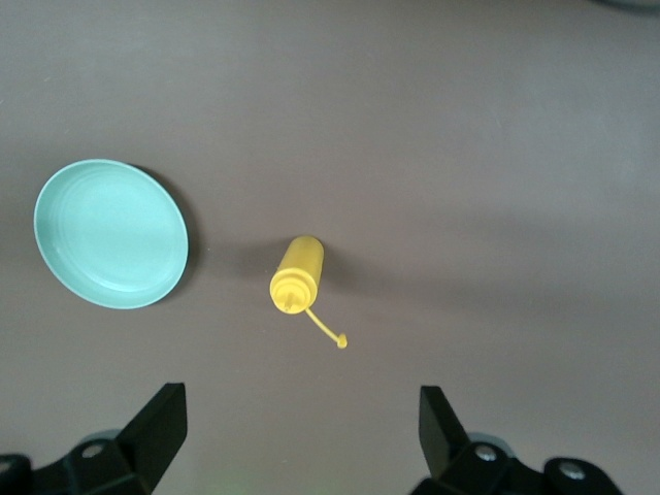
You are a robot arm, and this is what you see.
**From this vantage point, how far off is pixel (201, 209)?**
0.516 meters.

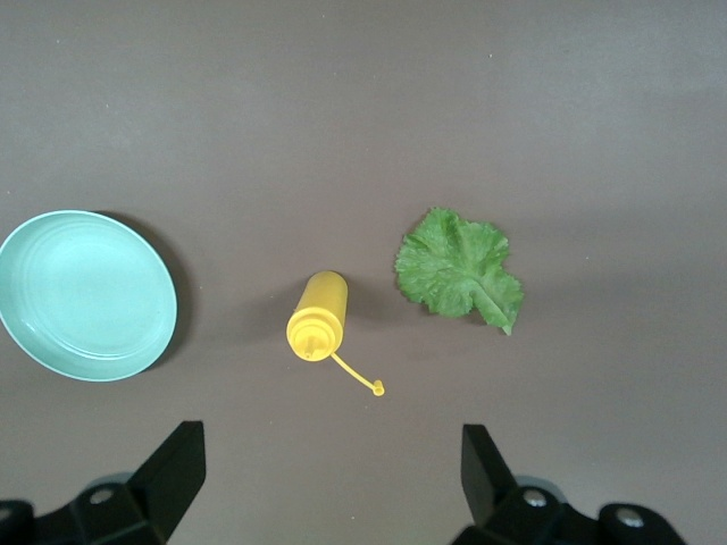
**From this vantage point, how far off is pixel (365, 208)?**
0.480 meters.

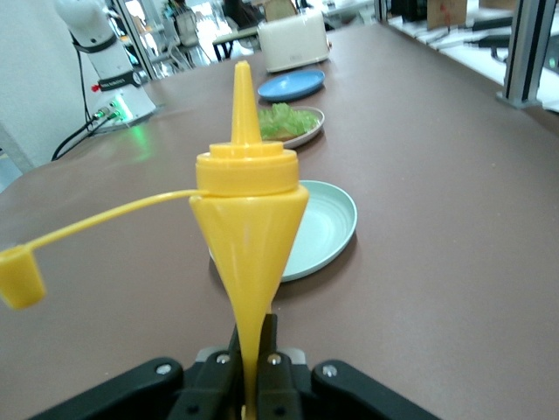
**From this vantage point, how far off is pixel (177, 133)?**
0.929 meters.

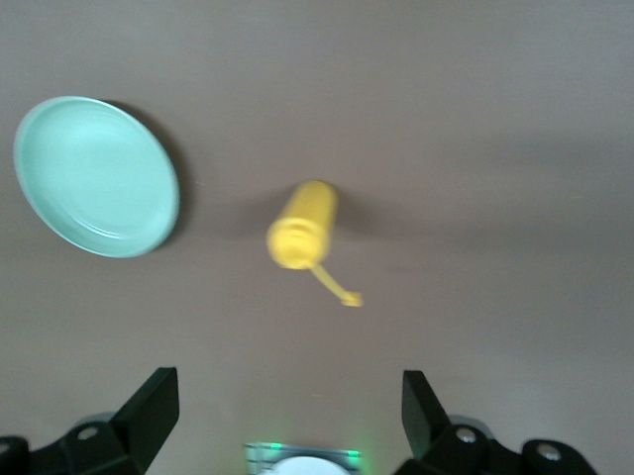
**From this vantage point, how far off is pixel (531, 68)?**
0.383 meters.

